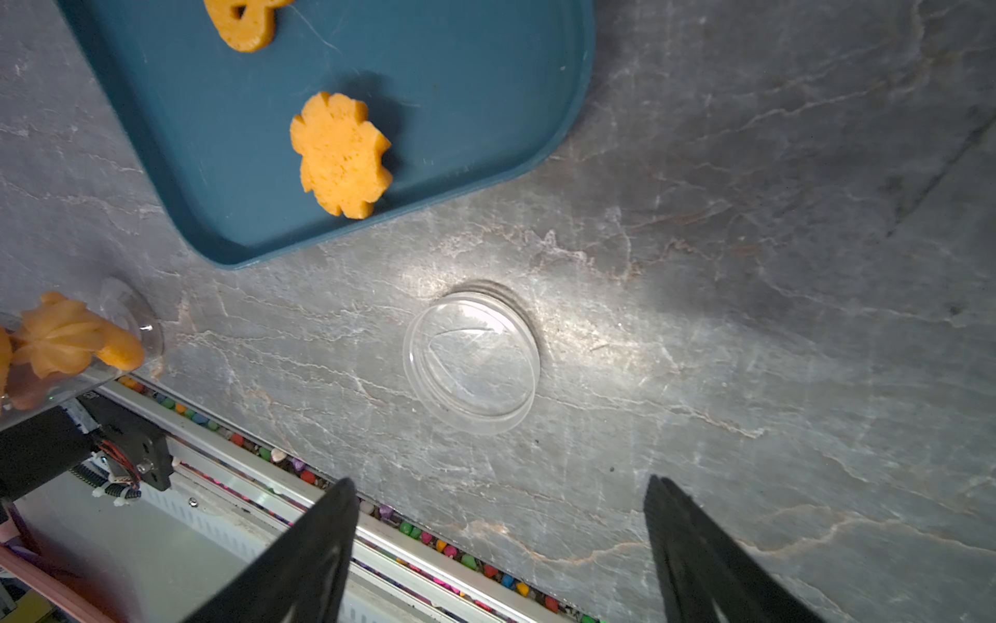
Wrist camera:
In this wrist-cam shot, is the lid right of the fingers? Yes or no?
No.
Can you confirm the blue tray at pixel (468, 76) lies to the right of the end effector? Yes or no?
No.
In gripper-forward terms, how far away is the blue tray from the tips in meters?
0.081 meters.
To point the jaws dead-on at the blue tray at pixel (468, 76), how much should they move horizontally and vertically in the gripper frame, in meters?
0.013 meters left, 0.099 meters up.
